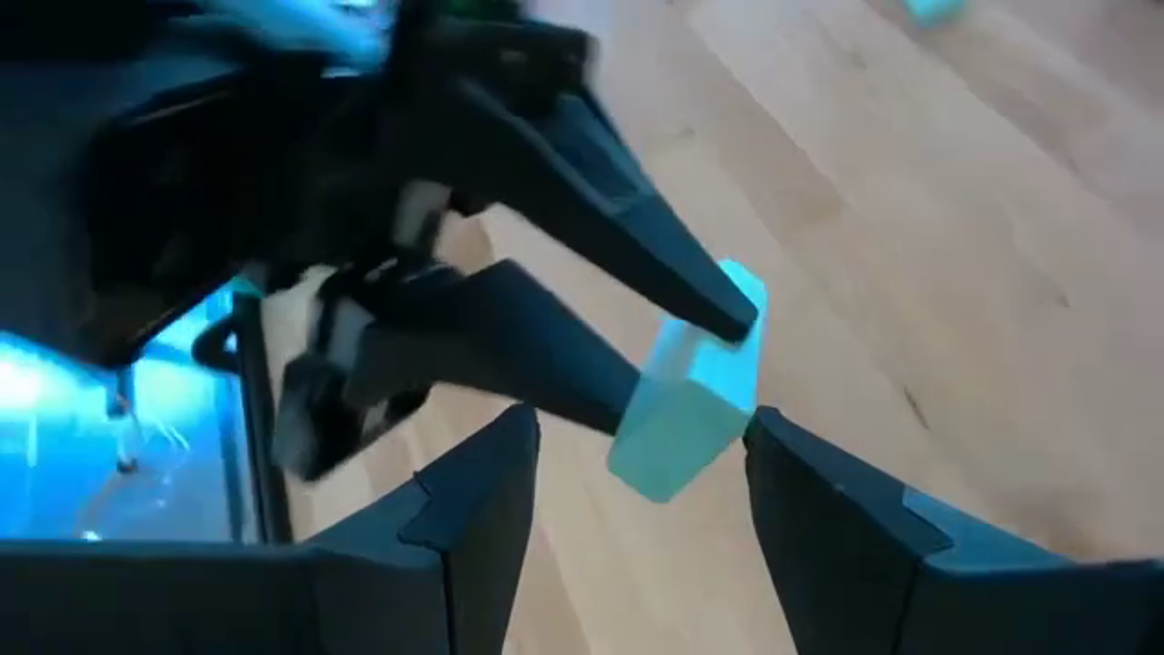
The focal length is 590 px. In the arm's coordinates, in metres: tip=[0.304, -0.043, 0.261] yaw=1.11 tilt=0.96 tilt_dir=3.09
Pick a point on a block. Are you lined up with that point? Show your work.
Block: at (688, 410)
Going straight down, the gripper lands at: (668, 454)
Offset right in the picture: about 0.007 m
Offset up in the picture: about 0.007 m
Picture right, in the arm's axes = (cos(yaw), sin(yaw)) = (cos(1.11), sin(1.11)) = (0.445, 0.896)
Picture up, in the arm's axes = (-sin(yaw), cos(yaw)) = (-0.896, 0.445)
Move = offset right * picture right + offset up * picture up = 0.007 * (0.445, 0.896) + 0.007 * (-0.896, 0.445) = (-0.003, 0.009) m
Target = tip + move = (0.304, -0.043) + (-0.003, 0.009) = (0.301, -0.034) m
Distance to move = sqrt((-0.003)^2 + 0.009^2) = 0.009 m
Lined up (within 0.02 m)? 0.009 < 0.02, so yes
